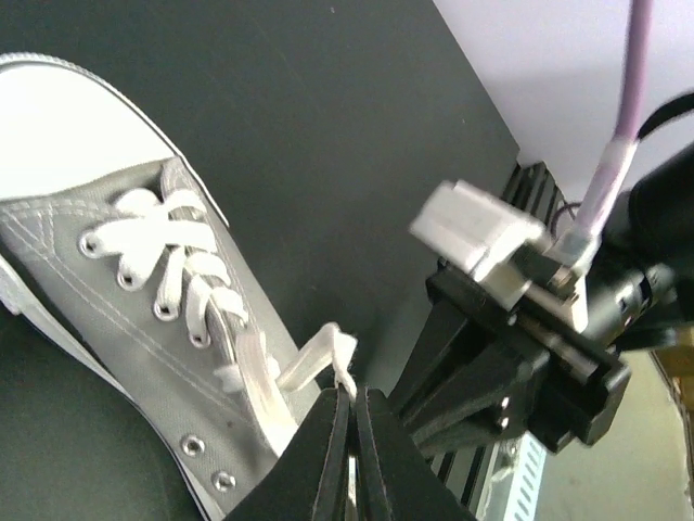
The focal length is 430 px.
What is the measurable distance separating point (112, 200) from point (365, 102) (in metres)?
0.258

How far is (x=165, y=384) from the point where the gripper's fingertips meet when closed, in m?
0.083

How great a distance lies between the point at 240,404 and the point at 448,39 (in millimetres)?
526

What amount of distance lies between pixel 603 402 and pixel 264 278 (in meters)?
0.173

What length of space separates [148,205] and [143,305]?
0.036 metres

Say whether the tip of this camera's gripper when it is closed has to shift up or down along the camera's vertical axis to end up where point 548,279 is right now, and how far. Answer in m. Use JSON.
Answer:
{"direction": "up", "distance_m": 0.027}

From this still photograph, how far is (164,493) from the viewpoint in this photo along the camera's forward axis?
0.176 metres

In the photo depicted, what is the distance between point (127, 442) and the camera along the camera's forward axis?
17.2 cm

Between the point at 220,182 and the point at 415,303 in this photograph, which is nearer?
the point at 220,182

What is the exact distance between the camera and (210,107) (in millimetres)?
249

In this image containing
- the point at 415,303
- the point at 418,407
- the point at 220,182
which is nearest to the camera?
the point at 418,407

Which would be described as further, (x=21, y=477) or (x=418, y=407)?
(x=418, y=407)

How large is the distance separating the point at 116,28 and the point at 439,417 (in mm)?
254

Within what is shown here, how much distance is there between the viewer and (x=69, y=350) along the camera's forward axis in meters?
0.156

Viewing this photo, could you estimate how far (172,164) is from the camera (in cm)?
17.6

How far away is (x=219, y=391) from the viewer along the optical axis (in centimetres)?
15.5

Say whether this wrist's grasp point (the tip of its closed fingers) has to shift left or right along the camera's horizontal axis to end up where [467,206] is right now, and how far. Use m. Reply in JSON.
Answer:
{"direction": "right", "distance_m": 0.042}

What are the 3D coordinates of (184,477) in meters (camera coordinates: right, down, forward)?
(-0.068, 0.088, 0.174)

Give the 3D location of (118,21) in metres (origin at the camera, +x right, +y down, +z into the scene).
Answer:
(-0.123, -0.130, 0.224)

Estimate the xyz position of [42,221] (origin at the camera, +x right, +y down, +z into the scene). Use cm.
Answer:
(-10.1, -1.4, 13.9)

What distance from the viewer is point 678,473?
24.43 inches

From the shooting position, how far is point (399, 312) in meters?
0.310

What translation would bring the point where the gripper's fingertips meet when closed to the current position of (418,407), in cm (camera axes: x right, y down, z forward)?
(3.1, 3.1, 9.4)

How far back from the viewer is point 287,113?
29.2 cm

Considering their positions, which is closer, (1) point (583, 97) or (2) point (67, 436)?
(2) point (67, 436)

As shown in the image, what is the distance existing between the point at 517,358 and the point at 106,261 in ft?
0.530

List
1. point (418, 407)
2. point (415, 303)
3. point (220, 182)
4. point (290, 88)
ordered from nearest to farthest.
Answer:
point (418, 407)
point (220, 182)
point (290, 88)
point (415, 303)
